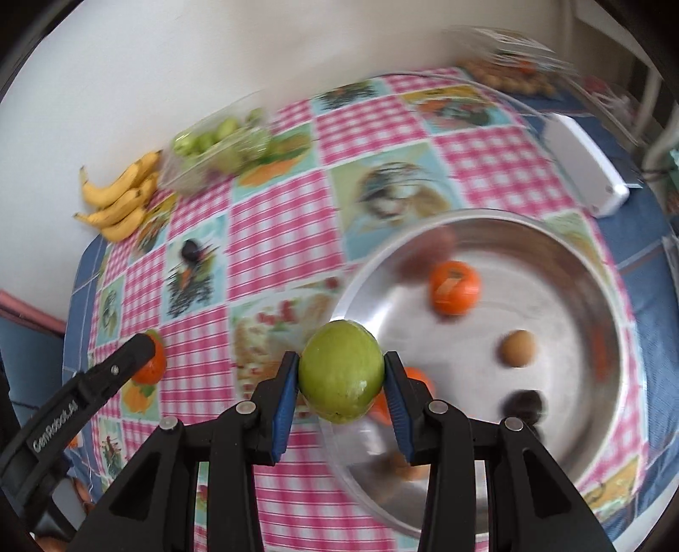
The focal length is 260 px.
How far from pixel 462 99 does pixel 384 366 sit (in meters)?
0.356

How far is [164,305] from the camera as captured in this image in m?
0.284

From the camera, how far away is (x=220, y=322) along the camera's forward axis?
0.244 metres

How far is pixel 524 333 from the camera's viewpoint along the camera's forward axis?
0.143m

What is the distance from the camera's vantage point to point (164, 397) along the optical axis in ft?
0.787

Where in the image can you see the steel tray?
(602, 297)

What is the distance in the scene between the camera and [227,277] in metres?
0.260

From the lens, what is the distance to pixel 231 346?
23.2 cm

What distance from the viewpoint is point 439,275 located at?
16.6 cm

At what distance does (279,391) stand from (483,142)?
0.299 metres

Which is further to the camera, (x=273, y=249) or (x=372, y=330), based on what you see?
(x=273, y=249)

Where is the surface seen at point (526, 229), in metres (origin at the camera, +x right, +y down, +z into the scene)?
(0.140, -0.046, 0.153)

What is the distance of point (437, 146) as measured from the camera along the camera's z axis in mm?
233

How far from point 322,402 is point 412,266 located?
12.8 centimetres

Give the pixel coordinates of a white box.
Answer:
(585, 170)

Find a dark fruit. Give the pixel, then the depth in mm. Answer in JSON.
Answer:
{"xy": [524, 403], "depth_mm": 127}

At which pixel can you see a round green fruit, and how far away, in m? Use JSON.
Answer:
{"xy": [339, 375], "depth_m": 0.093}

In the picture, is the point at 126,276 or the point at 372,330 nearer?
the point at 372,330

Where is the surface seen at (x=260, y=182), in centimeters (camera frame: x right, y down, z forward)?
(-9.5, -13.4, 29.0)

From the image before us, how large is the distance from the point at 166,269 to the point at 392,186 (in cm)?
30.7

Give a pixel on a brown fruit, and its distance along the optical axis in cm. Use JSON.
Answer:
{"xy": [517, 348], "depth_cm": 14.1}

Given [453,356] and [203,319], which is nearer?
[453,356]
